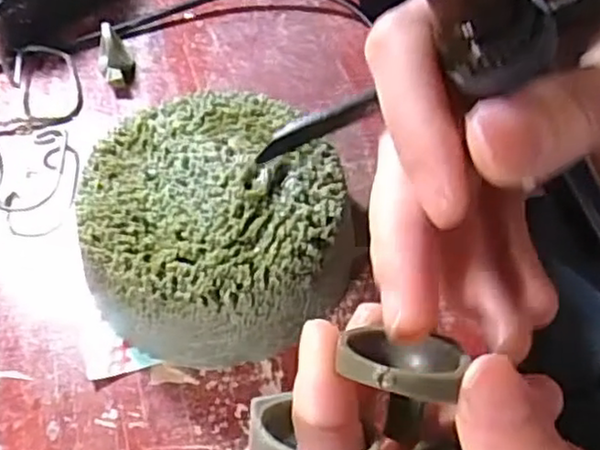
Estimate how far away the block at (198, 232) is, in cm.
26.4
